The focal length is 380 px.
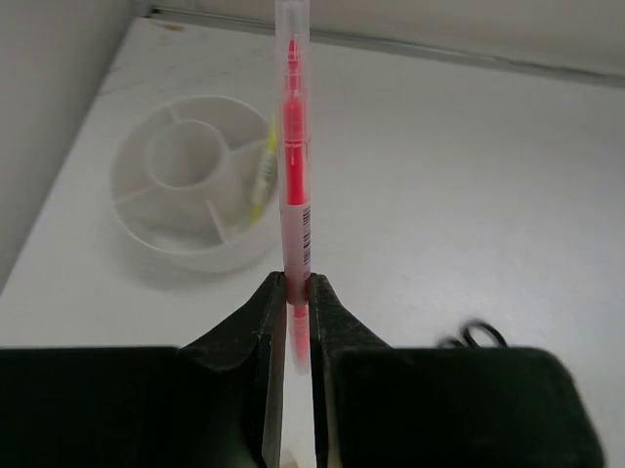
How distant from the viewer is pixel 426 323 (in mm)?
361

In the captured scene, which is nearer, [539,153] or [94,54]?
[539,153]

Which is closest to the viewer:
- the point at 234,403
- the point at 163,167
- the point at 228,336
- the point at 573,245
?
the point at 234,403

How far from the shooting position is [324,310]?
10.2 cm

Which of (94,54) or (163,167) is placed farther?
(94,54)

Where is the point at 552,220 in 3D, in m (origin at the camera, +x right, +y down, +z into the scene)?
(0.243, -0.019, 0.388)

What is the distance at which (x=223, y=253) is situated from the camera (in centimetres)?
30.2

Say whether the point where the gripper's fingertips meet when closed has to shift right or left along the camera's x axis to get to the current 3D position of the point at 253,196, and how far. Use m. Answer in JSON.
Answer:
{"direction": "left", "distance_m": 0.047}

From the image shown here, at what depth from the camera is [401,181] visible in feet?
1.340

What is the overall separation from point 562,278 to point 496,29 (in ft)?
0.954

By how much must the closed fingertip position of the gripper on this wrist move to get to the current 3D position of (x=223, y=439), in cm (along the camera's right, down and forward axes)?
(-0.8, 1.4, -9.3)

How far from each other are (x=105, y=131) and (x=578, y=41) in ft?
1.817

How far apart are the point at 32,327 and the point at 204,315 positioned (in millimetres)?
173

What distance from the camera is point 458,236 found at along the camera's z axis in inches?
15.22

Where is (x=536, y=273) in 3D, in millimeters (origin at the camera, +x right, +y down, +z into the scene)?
(217, 33, 371)

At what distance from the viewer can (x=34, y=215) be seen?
43.3cm

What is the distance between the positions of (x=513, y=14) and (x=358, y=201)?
26.9cm

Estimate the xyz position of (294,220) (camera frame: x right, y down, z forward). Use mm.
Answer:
(-7, -6, 129)

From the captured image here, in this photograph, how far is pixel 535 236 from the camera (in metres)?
0.383

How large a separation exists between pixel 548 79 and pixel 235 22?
39.5 cm

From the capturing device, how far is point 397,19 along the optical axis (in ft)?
1.503

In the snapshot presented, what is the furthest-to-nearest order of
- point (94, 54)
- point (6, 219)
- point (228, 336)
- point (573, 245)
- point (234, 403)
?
point (94, 54), point (6, 219), point (573, 245), point (228, 336), point (234, 403)

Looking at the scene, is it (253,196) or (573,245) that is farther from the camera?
(573,245)

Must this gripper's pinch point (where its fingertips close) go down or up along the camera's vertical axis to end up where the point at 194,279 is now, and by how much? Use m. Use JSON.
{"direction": "down", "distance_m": 0.024}

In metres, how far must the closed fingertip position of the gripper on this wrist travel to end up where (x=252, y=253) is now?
0.205

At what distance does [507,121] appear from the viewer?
42.7 cm

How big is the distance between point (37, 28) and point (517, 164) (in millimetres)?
531
